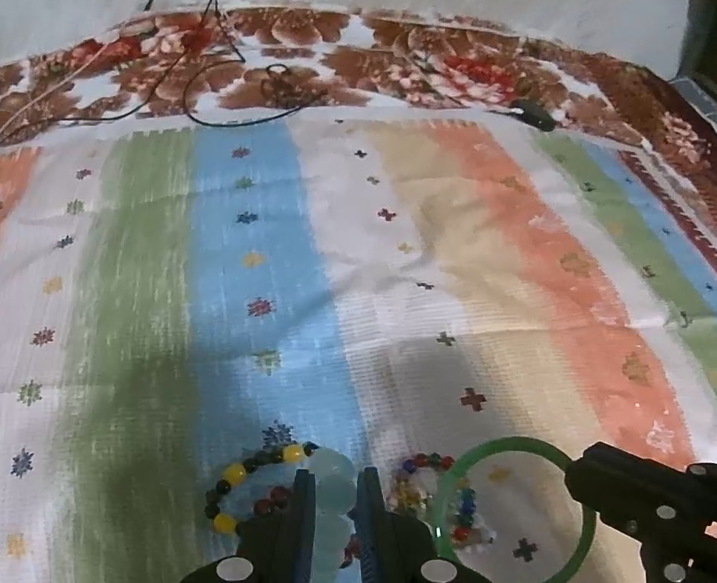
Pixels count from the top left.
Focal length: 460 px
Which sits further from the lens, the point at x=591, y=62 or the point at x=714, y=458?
the point at x=591, y=62
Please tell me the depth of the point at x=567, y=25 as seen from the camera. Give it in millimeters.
887 millimeters
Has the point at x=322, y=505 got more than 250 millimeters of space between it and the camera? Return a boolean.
false
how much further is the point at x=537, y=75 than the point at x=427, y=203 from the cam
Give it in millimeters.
314 millimeters
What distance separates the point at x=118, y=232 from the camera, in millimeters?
402 millimeters
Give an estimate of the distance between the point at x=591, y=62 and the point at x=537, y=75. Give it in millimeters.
237 millimeters
